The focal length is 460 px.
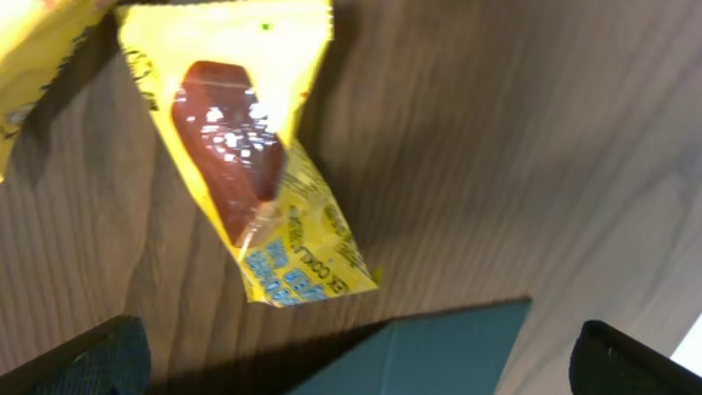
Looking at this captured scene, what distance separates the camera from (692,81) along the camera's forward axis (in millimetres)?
195

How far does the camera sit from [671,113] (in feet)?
0.662

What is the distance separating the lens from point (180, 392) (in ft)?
0.693

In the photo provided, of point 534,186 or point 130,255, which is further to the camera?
point 534,186

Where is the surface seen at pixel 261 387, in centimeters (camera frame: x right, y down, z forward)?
(-4.3, 9.1, 22.5)

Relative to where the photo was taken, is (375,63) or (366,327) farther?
(366,327)

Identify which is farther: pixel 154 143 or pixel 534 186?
pixel 534 186

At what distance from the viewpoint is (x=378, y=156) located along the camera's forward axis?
0.171m

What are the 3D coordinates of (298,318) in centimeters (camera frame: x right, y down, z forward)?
(-2.3, 5.3, 20.6)

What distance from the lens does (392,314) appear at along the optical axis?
0.223 metres

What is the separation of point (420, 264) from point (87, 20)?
0.510 ft

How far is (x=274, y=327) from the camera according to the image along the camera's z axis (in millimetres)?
205

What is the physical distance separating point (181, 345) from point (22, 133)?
0.105 metres

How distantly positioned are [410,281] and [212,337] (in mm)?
90

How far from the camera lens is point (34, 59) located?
0.104 metres

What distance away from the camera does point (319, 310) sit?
0.207 metres

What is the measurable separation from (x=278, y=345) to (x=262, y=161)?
0.118 m

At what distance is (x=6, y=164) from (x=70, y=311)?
0.229ft

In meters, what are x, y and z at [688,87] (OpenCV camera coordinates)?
(0.148, -0.048, 0.197)

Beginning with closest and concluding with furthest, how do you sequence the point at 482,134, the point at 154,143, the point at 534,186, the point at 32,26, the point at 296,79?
1. the point at 32,26
2. the point at 296,79
3. the point at 154,143
4. the point at 482,134
5. the point at 534,186

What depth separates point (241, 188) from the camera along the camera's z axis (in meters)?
0.127

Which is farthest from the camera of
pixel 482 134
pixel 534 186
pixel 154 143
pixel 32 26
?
pixel 534 186

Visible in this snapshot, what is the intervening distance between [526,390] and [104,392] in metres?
0.284
